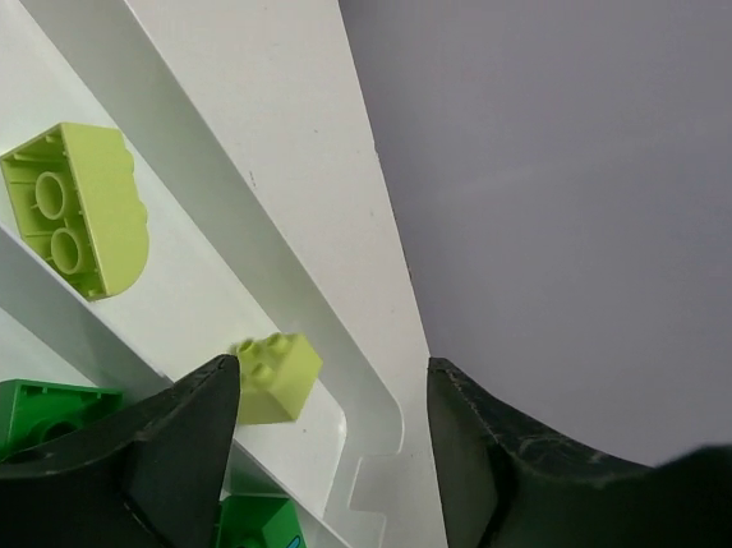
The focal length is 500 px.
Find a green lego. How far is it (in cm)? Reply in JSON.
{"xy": [79, 210], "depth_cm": 13.8}
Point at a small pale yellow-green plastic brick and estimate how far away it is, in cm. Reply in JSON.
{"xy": [280, 364], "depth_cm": 19.6}
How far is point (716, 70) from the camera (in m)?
0.346
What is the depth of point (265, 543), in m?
0.174
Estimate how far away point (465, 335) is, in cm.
46.9
